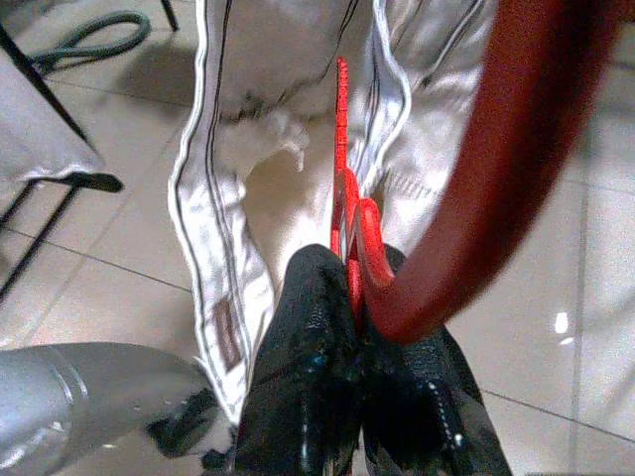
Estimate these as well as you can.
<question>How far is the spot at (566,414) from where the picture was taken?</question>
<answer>0.671m</answer>
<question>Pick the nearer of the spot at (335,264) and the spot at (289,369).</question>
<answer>the spot at (289,369)</answer>
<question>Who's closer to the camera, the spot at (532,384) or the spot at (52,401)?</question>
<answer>the spot at (52,401)</answer>
